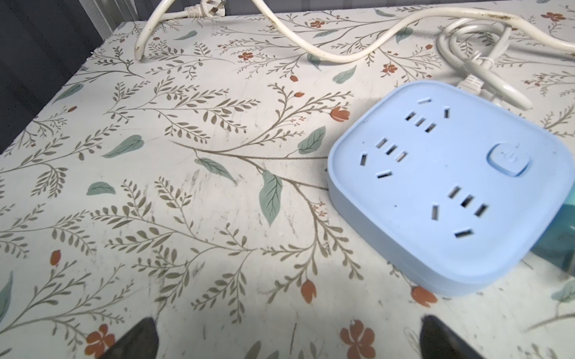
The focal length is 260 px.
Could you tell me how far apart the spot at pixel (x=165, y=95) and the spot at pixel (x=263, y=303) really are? 20 cm
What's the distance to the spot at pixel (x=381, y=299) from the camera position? 13 cm
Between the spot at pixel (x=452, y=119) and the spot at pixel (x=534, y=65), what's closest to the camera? The spot at pixel (x=452, y=119)
